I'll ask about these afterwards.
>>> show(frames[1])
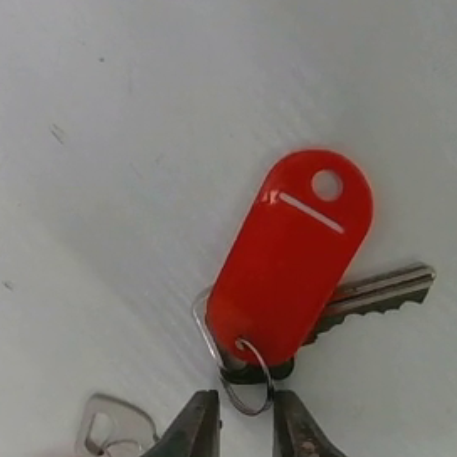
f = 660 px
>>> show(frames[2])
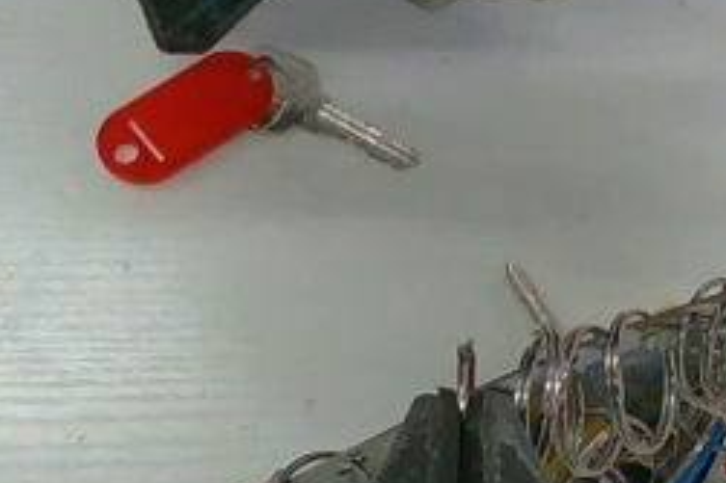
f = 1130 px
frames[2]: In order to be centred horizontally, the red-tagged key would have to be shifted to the right.
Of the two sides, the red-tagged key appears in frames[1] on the right.
